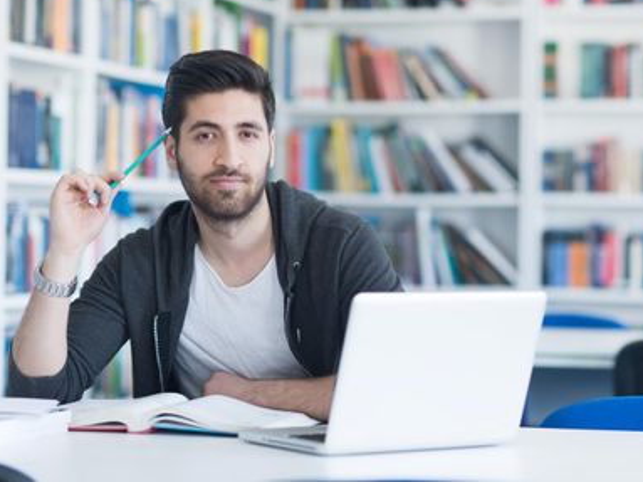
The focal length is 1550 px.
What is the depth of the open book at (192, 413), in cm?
213.5
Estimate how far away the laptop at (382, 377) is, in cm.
193.0
